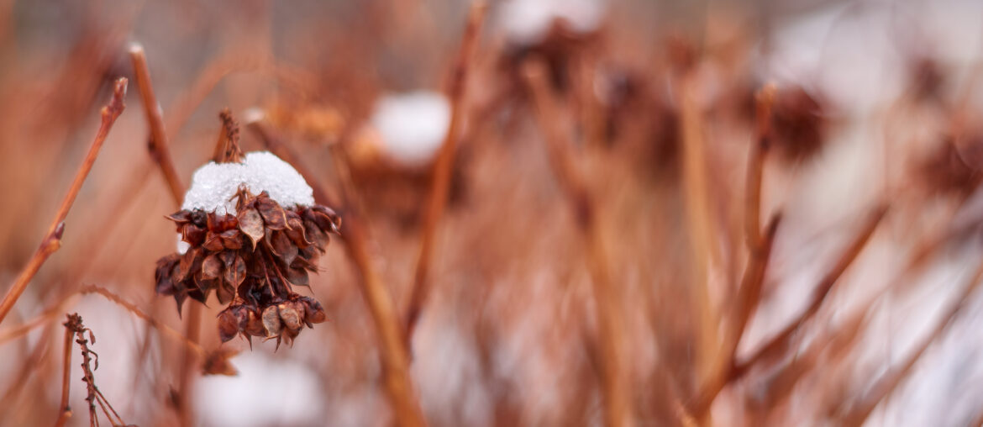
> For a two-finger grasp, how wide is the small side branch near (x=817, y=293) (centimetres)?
0.5 cm.
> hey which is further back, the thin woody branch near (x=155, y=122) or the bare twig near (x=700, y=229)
The bare twig.
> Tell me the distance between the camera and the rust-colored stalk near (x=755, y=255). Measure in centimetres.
27.6 cm.
